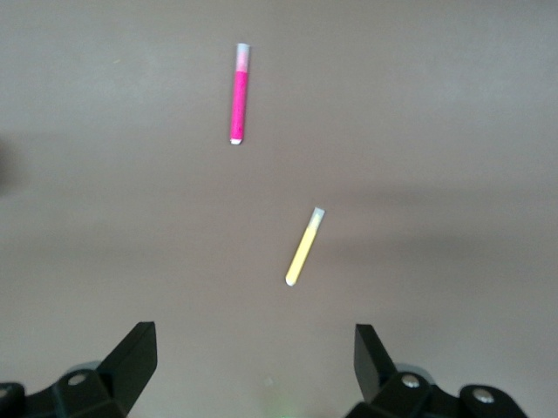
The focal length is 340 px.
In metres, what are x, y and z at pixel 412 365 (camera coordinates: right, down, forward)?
(0.230, 0.271, 0.585)

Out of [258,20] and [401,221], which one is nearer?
[258,20]

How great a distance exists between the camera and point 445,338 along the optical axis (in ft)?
1.873

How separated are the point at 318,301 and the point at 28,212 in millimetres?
471

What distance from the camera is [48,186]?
49.8 cm

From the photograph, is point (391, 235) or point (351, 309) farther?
point (351, 309)

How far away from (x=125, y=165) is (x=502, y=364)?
0.707 m

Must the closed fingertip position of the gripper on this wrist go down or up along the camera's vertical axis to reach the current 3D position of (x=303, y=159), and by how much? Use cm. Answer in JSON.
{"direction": "up", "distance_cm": 13.3}

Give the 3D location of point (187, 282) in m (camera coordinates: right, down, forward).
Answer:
(-0.150, 0.116, 0.540)

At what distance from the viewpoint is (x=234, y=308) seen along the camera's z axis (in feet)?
1.816

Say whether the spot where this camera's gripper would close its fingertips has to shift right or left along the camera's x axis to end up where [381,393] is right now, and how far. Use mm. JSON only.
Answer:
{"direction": "right", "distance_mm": 42}

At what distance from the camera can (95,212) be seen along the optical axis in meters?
0.509

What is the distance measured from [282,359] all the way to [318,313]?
108 mm

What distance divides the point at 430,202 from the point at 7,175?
631mm

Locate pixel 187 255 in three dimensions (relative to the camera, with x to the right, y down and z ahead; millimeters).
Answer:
(-146, 71, 528)

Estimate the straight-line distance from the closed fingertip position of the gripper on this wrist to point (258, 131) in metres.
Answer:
0.361

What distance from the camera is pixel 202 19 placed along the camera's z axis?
442 millimetres

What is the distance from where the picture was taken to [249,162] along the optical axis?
49.1cm

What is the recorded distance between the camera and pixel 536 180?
0.501 meters

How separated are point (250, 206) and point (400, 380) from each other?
1.361 ft

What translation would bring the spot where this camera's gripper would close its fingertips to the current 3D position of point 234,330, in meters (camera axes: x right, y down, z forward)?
(-0.067, 0.142, 0.401)

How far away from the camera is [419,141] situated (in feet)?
1.589

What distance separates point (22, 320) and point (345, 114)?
61.6 centimetres

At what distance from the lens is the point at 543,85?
0.466m

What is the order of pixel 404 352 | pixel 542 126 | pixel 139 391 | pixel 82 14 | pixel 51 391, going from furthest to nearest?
pixel 404 352
pixel 542 126
pixel 82 14
pixel 139 391
pixel 51 391

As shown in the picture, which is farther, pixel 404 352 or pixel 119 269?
pixel 404 352

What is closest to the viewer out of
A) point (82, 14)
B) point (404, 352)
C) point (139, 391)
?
point (139, 391)
